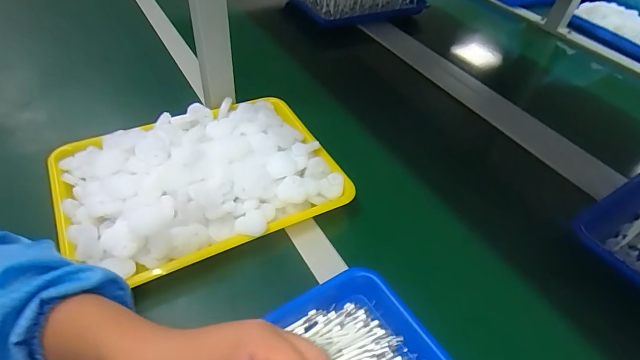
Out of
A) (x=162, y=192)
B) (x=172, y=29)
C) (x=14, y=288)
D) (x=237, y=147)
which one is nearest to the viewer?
(x=14, y=288)

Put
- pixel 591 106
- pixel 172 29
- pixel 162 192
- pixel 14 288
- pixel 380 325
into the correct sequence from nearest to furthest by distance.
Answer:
pixel 14 288 < pixel 380 325 < pixel 162 192 < pixel 172 29 < pixel 591 106

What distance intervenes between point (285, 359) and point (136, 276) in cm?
21.1

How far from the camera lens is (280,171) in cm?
47.5

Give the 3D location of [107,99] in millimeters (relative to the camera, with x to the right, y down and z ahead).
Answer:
(-491, -187, 891)

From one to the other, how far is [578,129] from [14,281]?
48.17 inches

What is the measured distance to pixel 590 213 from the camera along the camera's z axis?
514 mm

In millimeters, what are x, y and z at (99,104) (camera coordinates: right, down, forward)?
(-517, -177, 905)

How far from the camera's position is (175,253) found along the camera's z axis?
16.64 inches

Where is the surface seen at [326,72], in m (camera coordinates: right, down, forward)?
(0.017, -0.265, 0.954)

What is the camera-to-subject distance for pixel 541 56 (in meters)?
1.056

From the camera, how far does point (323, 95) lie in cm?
102.9

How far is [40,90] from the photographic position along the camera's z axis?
931 millimetres

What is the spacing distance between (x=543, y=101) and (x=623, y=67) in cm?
18.6

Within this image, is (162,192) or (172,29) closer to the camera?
(162,192)

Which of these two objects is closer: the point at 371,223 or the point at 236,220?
the point at 236,220

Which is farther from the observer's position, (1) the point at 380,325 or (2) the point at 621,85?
(2) the point at 621,85

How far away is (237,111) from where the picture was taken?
0.547 meters

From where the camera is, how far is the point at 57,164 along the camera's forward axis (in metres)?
0.474

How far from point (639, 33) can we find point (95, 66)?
130.8 centimetres

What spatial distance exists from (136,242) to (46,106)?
768mm

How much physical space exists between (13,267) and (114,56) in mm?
676

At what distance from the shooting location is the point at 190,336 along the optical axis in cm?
27.2
